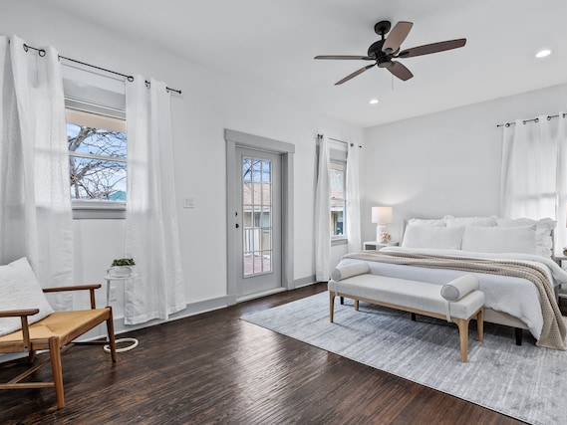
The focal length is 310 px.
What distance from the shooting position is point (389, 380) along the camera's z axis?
2.11 meters

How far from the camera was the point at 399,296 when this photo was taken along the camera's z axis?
2.69m

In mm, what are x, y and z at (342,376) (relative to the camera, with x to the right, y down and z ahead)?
(416, 1157, 2183)

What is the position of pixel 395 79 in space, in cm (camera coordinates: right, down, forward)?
(137, -163, 377)

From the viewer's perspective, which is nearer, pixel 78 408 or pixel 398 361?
pixel 78 408

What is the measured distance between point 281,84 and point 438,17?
6.48ft

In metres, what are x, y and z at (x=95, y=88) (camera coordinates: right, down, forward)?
(-1.69, -1.12, 2.88)

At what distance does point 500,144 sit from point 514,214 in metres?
1.04

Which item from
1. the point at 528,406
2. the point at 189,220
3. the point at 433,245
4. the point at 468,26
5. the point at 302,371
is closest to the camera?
the point at 528,406

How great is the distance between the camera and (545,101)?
160 inches

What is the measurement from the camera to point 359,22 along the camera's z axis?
8.76 ft

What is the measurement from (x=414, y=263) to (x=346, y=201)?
250 centimetres

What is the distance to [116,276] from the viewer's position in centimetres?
267

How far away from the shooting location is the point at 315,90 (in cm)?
419

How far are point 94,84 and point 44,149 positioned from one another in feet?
2.46

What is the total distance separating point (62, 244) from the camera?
2.63 metres

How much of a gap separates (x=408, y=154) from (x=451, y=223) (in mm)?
1556

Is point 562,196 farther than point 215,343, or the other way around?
point 562,196

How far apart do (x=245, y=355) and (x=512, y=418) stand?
5.87 feet

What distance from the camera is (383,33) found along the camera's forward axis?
8.88 ft

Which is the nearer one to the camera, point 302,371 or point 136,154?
point 302,371

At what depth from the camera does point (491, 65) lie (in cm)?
340

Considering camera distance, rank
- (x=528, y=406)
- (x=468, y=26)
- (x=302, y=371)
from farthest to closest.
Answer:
(x=468, y=26) > (x=302, y=371) > (x=528, y=406)
